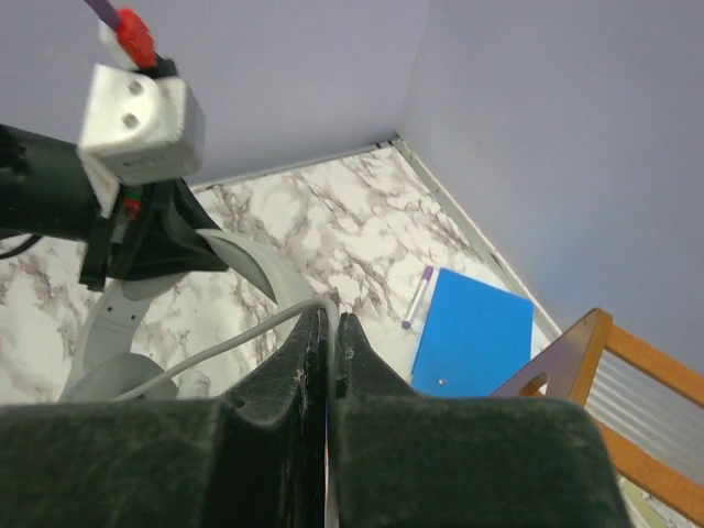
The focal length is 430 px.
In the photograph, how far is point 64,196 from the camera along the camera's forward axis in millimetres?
229

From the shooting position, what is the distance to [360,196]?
784 mm

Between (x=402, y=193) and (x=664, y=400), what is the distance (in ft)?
1.85

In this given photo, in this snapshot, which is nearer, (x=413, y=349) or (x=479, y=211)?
(x=413, y=349)

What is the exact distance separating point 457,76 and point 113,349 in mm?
657

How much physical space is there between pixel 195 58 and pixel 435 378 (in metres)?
0.56

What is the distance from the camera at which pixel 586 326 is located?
1.079 feet

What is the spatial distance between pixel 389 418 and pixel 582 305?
2.255 feet

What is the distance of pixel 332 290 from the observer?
0.66m

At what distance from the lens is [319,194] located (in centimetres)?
77.2

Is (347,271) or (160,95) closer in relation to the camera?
(160,95)

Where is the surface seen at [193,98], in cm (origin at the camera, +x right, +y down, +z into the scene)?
(-7.7, -8.0, 20.3)

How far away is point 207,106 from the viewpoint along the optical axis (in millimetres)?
675

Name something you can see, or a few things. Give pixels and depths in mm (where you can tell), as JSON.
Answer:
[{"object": "thin grey cable", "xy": [221, 345]}, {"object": "headband", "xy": [248, 259], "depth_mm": 285}]

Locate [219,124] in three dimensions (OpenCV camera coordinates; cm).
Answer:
(-22.5, -23.6, 71.1)

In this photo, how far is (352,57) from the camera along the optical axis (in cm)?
73.6

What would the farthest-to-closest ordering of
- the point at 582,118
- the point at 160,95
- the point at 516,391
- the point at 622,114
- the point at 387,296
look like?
the point at 387,296
the point at 582,118
the point at 622,114
the point at 516,391
the point at 160,95

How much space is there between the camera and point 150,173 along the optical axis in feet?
0.66
